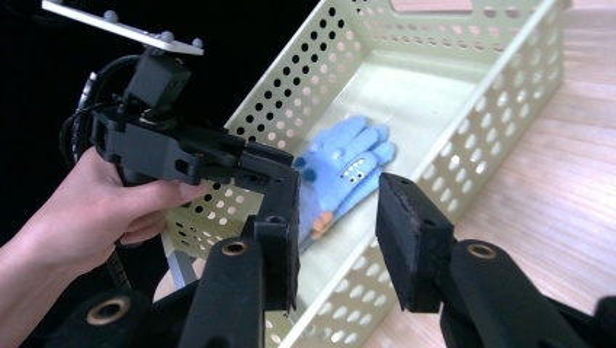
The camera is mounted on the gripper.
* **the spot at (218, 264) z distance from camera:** 6.5 cm.
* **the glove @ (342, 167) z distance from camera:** 26.9 cm.
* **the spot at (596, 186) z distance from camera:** 17.5 cm.
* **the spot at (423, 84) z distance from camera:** 28.4 cm.
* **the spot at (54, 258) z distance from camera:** 23.2 cm.
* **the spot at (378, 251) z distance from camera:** 16.8 cm.
